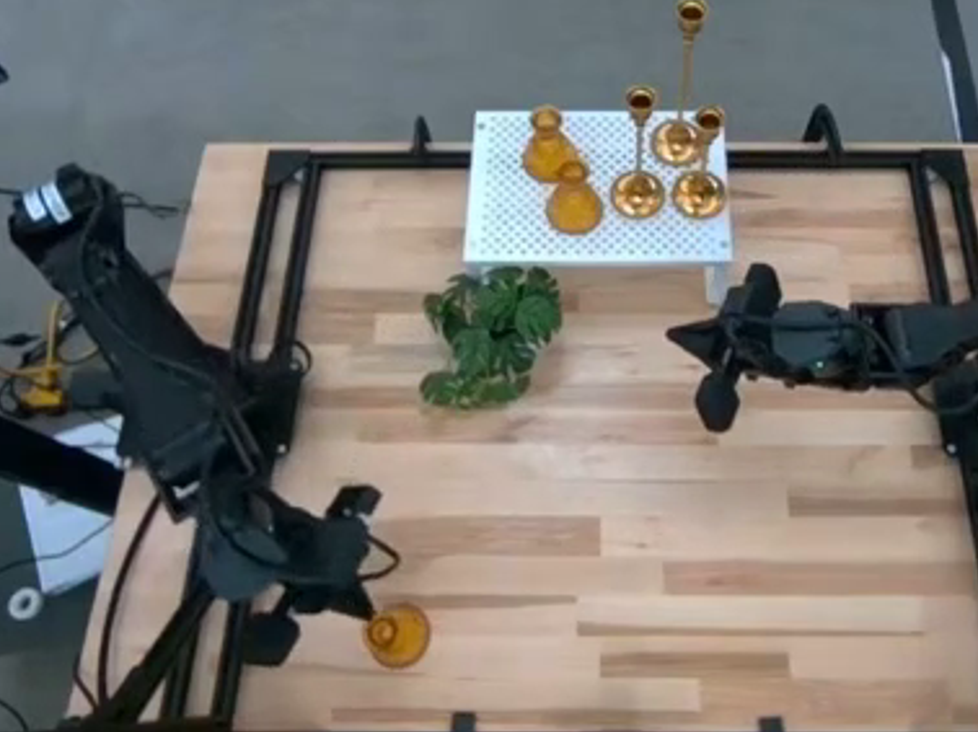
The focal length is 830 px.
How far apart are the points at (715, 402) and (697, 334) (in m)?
0.100
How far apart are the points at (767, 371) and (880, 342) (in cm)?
11.6
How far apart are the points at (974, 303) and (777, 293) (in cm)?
21.9
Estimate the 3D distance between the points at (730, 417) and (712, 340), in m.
0.081
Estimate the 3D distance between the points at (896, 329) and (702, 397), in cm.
19.6
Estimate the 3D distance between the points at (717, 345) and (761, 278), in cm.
9.0
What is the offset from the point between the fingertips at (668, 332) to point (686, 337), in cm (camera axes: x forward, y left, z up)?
-2.6, -1.7, -0.4
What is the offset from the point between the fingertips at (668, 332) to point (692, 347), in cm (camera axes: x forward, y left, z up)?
-2.0, -2.4, -1.5
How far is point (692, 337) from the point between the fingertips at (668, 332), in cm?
3.7
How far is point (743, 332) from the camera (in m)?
0.793
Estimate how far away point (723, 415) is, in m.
0.820
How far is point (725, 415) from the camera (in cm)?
82.1
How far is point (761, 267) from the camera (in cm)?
89.7
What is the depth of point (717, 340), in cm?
86.3
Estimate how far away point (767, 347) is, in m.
0.823
